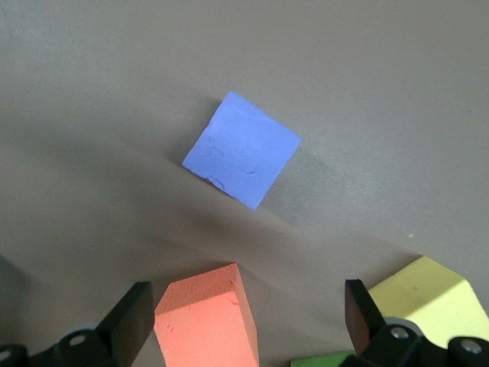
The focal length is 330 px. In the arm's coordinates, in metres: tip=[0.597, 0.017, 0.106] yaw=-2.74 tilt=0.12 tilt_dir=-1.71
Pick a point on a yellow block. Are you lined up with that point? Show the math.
Yellow block: at (427, 295)
Where the gripper would land: (249, 235)
Error right in the image ≈ 0.130 m
Error up in the image ≈ -0.038 m
Image right, in the arm's axes = (cos(yaw), sin(yaw)) = (cos(-2.74), sin(-2.74)) = (-0.920, -0.391)
Image up, in the arm's axes = (-sin(yaw), cos(yaw)) = (0.391, -0.920)
Move = error right * image right + error up * image up = 0.130 * (-0.920, -0.391) + (-0.038) * (0.391, -0.920) = (-0.134, -0.016) m
Target = tip + move = (0.597, 0.017) + (-0.134, -0.016) = (0.463, 0.001) m
Length of the move = sqrt((-0.134)^2 + (-0.016)^2) = 0.135 m
Lined up (within 0.02 m)? 0.135 >= 0.02, so no
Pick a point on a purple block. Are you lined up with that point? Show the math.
Purple block: at (241, 151)
Where the gripper would land: (249, 235)
Error right in the image ≈ -0.004 m
Error up in the image ≈ 0.069 m
Image right, in the arm's axes = (cos(yaw), sin(yaw)) = (cos(-2.74), sin(-2.74)) = (-0.920, -0.391)
Image up, in the arm's axes = (-sin(yaw), cos(yaw)) = (0.391, -0.920)
Move = error right * image right + error up * image up = -0.004 * (-0.920, -0.391) + 0.069 * (0.391, -0.920) = (0.031, -0.062) m
Target = tip + move = (0.597, 0.017) + (0.031, -0.062) = (0.628, -0.045) m
Length of the move = sqrt(0.031^2 + (-0.062)^2) = 0.069 m
Lined up (within 0.02 m)? 0.069 >= 0.02, so no
